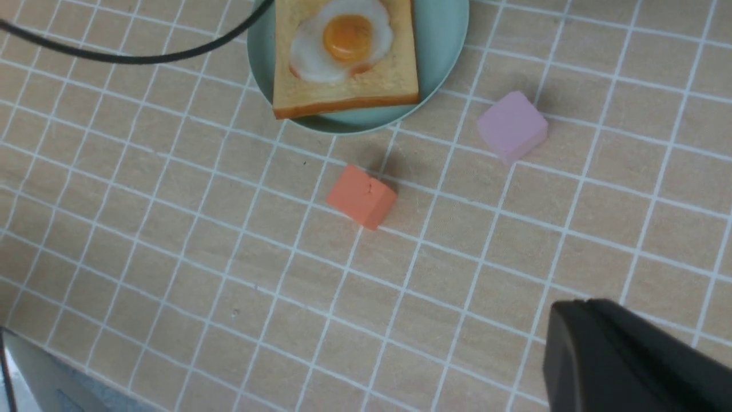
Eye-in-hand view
- How wide is the pink cube, for grasping purposes (inches)? Leave out the unit.
= 1.6
